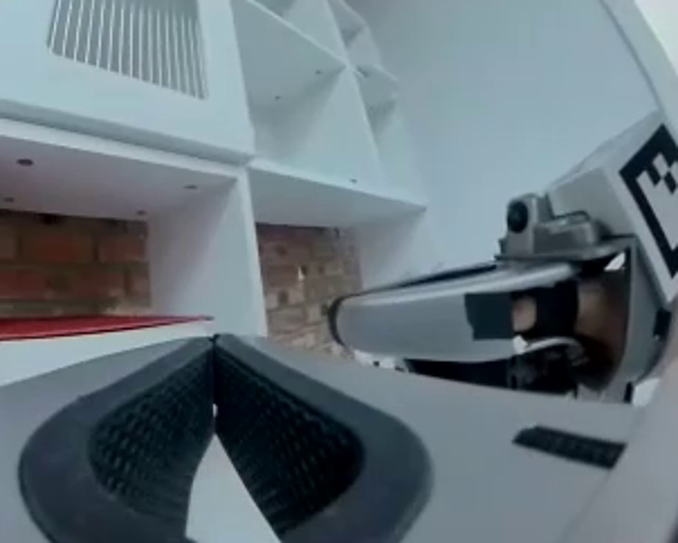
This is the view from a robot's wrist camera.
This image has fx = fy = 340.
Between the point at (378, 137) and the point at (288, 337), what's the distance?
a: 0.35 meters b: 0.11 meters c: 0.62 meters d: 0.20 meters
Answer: c
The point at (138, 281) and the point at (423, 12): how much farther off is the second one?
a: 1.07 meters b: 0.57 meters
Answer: b
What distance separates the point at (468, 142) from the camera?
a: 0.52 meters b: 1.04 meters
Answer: b
